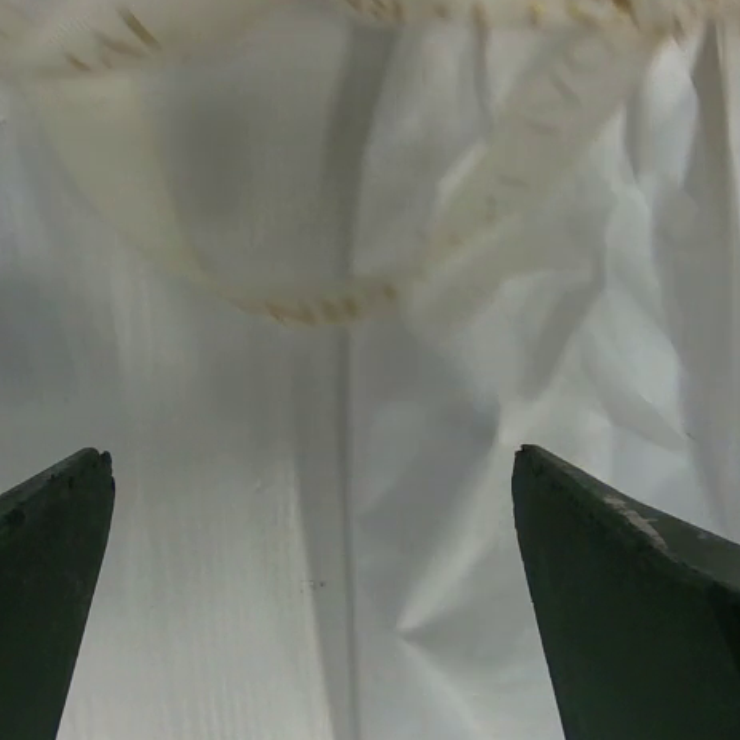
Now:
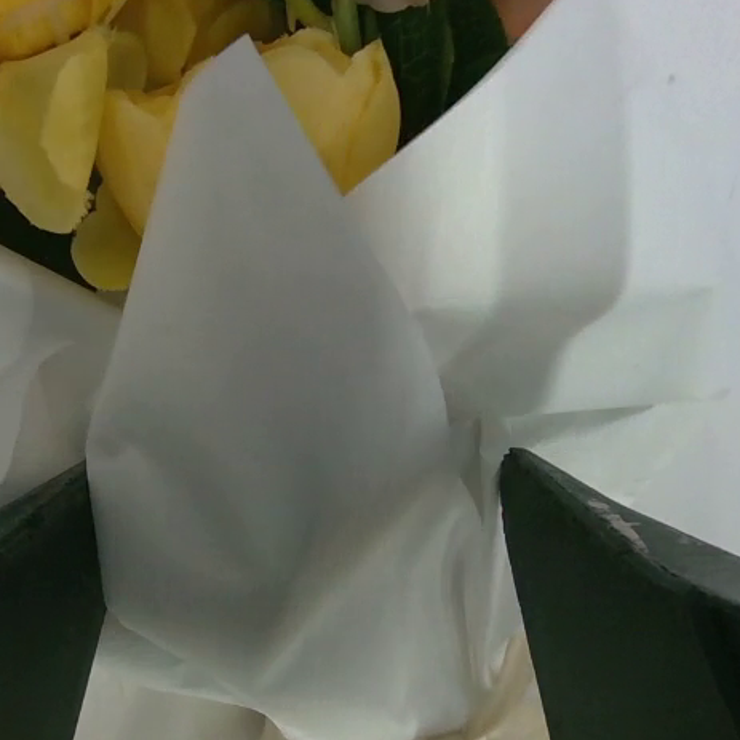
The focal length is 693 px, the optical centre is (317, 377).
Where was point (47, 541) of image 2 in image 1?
on the gripper
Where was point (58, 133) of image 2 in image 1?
out of view
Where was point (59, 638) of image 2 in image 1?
on the gripper
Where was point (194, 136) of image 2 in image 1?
out of view
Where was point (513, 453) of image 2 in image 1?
on the gripper
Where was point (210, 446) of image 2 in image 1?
out of view
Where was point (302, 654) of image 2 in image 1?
out of view
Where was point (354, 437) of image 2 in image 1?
out of view
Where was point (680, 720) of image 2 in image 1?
on the gripper
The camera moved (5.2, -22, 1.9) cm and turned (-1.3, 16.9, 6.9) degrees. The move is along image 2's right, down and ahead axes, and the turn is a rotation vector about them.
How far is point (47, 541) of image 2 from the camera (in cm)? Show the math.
In image 1: it moves with the camera, so can't triangulate
Depth by eye ≈ 10.5 cm
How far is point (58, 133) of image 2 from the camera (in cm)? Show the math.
In image 1: out of view, so can't triangulate
Depth by eye ≈ 10.5 cm
